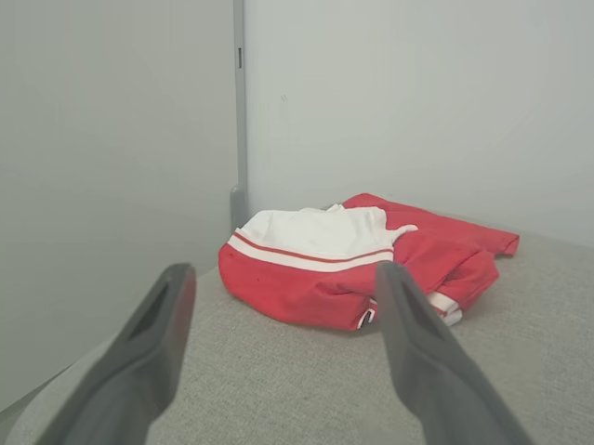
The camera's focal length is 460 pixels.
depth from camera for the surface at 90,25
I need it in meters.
~0.647 meters
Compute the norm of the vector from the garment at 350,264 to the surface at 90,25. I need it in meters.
~0.537 meters
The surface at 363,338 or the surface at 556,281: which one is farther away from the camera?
the surface at 556,281
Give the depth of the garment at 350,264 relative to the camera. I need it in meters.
~0.357 meters
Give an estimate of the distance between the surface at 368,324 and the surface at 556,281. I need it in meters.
~0.191 meters
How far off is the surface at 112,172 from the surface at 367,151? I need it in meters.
~0.440 meters
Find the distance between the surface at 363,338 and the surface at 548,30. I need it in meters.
~0.540 meters
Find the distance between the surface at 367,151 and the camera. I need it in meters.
~0.844 meters
